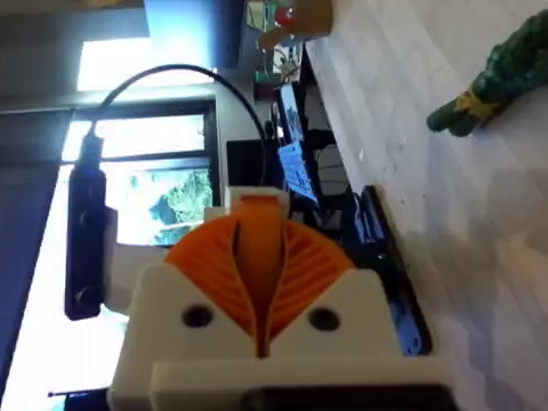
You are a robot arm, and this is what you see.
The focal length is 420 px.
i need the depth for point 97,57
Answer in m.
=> 3.31
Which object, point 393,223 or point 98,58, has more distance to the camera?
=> point 98,58
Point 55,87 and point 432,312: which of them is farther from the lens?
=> point 55,87
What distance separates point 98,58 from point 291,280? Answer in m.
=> 3.70
